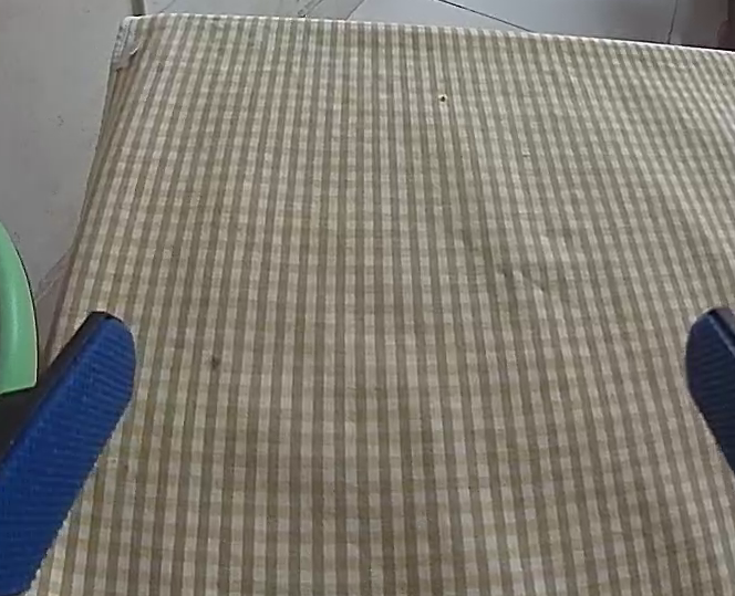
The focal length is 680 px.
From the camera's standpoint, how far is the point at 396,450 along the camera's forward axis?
31.9cm

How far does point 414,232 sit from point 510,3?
107.3 cm

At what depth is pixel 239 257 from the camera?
36.9 cm

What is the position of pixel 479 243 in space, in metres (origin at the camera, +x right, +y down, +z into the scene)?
(0.064, -0.030, 0.385)

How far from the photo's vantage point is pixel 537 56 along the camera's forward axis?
1.567 ft

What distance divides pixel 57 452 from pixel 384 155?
1.148 ft

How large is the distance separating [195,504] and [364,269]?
156 millimetres

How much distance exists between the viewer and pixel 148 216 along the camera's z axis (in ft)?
1.248

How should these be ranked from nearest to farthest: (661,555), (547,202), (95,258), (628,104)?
1. (661,555)
2. (95,258)
3. (547,202)
4. (628,104)

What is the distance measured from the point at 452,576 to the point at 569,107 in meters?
0.323

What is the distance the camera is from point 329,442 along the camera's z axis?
320mm

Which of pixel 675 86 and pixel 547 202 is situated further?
pixel 675 86

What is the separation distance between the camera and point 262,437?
0.318 m

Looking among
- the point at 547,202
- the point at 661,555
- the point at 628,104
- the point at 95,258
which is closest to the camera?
the point at 661,555

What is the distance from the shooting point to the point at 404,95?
1.458 ft

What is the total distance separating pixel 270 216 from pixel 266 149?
5.2 cm

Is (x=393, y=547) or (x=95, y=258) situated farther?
(x=95, y=258)

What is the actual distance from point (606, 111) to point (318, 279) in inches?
9.64

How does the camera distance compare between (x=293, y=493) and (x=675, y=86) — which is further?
(x=675, y=86)

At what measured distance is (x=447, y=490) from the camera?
31.0cm

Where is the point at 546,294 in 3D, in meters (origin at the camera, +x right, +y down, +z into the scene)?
(0.098, 0.000, 0.370)

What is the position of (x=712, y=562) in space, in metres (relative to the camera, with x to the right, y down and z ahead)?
(0.162, 0.141, 0.289)

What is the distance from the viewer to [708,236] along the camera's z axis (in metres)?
0.395
